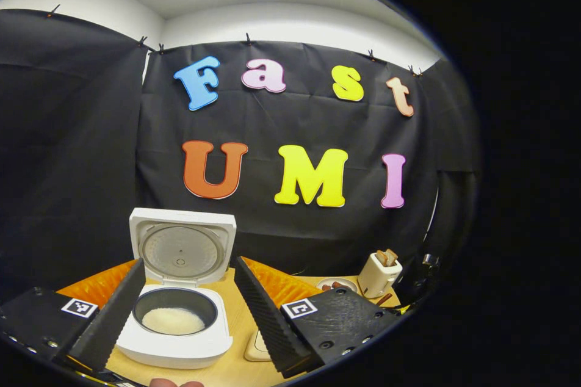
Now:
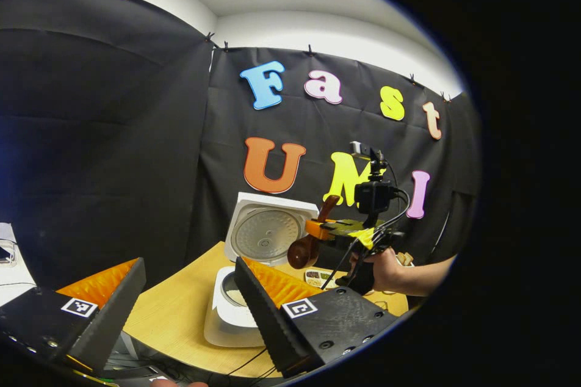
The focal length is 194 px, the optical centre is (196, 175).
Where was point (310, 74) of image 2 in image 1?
[248, 65]
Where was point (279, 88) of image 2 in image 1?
[215, 84]
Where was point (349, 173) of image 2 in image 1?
[302, 167]
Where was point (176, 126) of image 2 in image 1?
[108, 139]
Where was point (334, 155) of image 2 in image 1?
[282, 149]
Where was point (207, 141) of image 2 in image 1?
[144, 150]
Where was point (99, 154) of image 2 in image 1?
[32, 175]
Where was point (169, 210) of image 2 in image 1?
[114, 225]
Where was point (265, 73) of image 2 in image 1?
[199, 70]
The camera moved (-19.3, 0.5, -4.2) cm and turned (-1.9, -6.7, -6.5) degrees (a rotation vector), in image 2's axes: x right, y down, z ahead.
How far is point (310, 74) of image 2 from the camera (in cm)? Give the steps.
In image 1: (248, 65)
Lens distortion: too large to triangulate
Depth ≈ 79.0 cm
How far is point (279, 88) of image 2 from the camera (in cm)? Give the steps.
In image 1: (215, 84)
Lens distortion: too large to triangulate
Depth ≈ 88.0 cm
